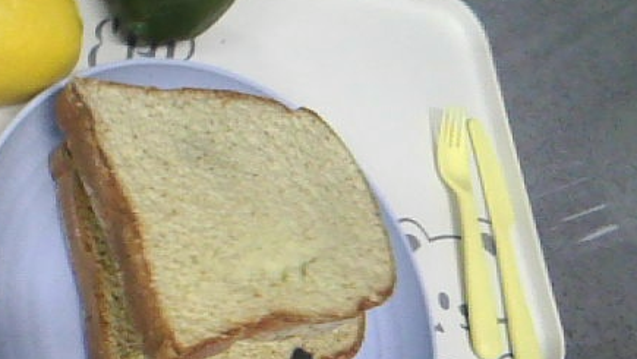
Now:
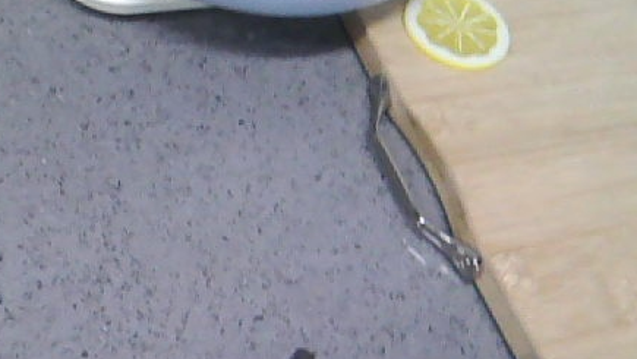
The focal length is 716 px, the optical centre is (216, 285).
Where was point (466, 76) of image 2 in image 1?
out of view
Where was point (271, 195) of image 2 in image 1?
out of view
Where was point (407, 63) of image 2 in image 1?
out of view
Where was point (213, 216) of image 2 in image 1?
out of view
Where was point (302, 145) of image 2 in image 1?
out of view
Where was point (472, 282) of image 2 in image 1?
out of view
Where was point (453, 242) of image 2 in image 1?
out of view
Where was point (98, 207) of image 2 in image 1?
out of view
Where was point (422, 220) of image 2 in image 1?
out of view
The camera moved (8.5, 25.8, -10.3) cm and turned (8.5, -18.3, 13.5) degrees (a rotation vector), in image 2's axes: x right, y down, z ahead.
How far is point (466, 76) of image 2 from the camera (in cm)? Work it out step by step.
Same point in image 1: out of view, so can't triangulate
Depth: about 36.3 cm
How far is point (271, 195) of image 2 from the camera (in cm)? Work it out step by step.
Same point in image 1: out of view, so can't triangulate
Depth: about 33.0 cm
